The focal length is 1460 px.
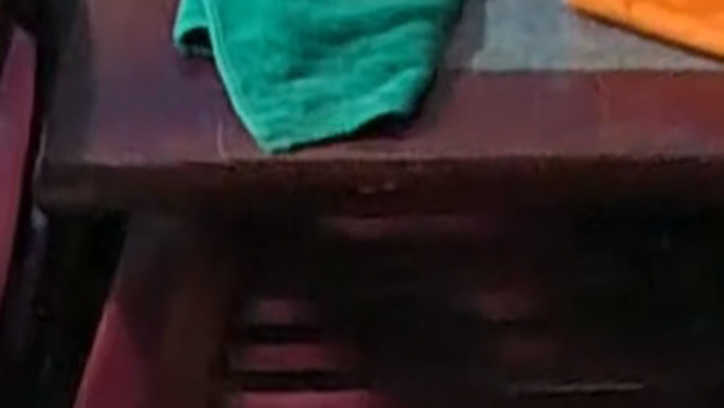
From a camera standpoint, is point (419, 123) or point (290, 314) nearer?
point (419, 123)

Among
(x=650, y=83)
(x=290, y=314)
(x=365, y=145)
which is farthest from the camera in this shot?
(x=290, y=314)

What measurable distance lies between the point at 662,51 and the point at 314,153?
0.646ft

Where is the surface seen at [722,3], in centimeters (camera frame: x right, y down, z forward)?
(17.7, -9.9, 71.9)

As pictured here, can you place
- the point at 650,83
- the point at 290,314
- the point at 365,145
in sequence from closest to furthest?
1. the point at 365,145
2. the point at 650,83
3. the point at 290,314

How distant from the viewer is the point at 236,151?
61.4 cm

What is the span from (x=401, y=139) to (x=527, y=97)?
8.1cm

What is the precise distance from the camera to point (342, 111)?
2.103ft

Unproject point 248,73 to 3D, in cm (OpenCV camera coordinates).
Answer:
(-5.1, -5.9, 66.1)

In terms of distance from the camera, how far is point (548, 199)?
0.67 meters

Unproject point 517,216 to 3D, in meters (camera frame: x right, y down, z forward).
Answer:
(0.073, 0.006, 0.687)

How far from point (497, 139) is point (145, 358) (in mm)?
220

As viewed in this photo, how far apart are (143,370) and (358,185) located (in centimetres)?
16.7

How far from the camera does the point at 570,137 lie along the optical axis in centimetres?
64.2

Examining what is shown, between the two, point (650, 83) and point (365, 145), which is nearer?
point (365, 145)

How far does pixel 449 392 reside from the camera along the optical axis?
1.02 meters

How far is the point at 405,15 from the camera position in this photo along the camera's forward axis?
2.222 feet

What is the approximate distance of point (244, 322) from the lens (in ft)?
3.42

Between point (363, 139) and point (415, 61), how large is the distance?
0.06m

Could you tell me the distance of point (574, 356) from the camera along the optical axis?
102.1 cm

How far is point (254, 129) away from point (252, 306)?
1.382ft

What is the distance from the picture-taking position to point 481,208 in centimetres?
67.2

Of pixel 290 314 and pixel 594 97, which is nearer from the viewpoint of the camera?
pixel 594 97
